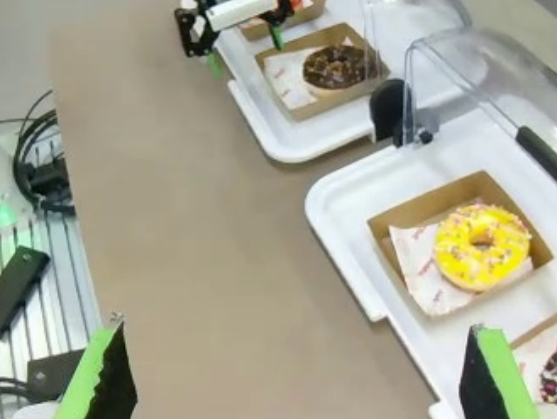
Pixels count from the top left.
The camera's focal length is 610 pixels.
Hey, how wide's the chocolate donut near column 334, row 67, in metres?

It measures about 0.083 m.

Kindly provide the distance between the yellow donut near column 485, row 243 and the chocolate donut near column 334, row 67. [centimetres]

I'd say 32.6 cm.

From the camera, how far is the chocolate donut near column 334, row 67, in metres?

0.788 m or so.

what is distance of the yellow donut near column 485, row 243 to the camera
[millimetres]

568 mm.

